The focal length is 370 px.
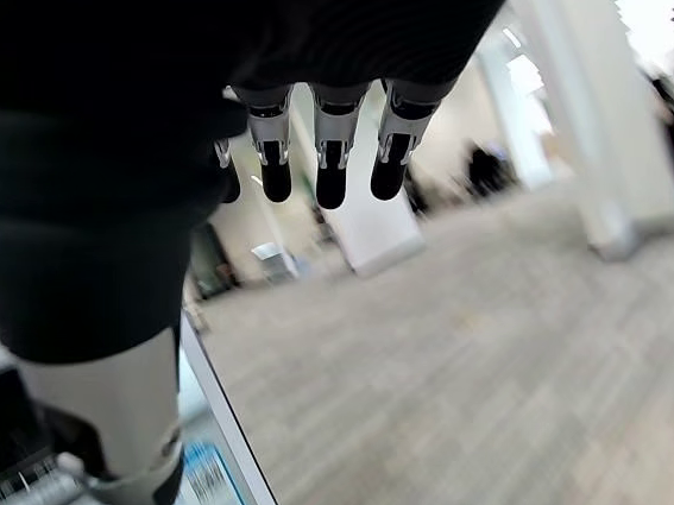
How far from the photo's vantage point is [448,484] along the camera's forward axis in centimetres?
99.1

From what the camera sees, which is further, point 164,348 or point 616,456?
point 616,456

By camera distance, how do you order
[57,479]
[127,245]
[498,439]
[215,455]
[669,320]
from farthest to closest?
1. [669,320]
2. [498,439]
3. [215,455]
4. [57,479]
5. [127,245]

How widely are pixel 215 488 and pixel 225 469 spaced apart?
0.67 inches

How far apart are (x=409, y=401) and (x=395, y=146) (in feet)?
4.784

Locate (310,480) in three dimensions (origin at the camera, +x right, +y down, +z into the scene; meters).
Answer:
(-0.087, 0.746, 1.189)

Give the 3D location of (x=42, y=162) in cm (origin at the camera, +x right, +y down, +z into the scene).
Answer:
(-3.8, -1.2, 4.5)

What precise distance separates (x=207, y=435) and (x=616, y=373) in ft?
4.344

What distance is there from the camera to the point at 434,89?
0.098 meters

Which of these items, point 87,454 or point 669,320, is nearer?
point 87,454

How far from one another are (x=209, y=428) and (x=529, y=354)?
1.449 meters

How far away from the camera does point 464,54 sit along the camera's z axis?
3.25 inches

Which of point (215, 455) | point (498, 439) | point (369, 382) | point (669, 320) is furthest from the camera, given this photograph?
point (369, 382)

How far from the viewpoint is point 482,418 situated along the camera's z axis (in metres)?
1.210

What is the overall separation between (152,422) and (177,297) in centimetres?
2.7

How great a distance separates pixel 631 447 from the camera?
3.012ft

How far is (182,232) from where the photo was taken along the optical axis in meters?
0.062

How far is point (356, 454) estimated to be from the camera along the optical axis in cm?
124.2

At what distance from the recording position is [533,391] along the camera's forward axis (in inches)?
49.73

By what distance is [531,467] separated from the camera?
0.956m

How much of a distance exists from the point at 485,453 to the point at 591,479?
9.86 inches

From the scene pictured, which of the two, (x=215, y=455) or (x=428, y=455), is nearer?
(x=215, y=455)

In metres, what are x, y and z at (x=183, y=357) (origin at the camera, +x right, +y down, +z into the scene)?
(-0.142, 0.097, 0.330)
